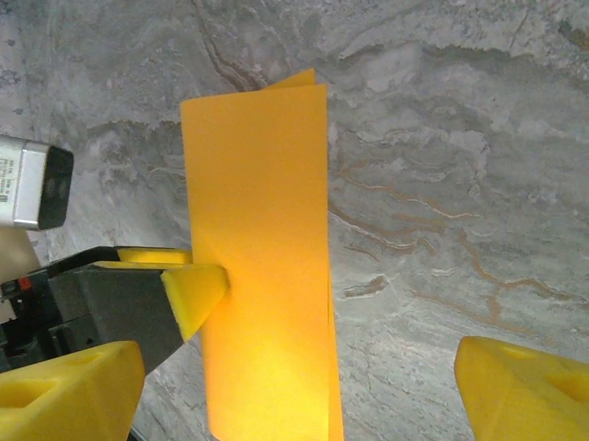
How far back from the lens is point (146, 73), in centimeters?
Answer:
Depth: 28.9 cm.
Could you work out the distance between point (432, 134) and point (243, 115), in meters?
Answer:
Somewhere around 0.101 m.
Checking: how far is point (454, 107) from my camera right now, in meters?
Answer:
Looks like 0.126 m.
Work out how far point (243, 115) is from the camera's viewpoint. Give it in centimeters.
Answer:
Estimated at 19.1 cm.
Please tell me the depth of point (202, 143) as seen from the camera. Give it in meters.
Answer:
About 0.207 m.
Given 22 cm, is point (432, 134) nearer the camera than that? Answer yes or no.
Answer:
yes
